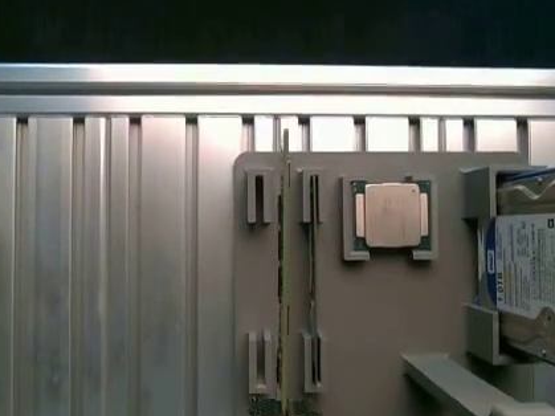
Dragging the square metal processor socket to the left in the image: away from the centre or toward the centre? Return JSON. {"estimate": "toward the centre"}
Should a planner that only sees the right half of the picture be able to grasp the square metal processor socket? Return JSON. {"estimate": "yes"}
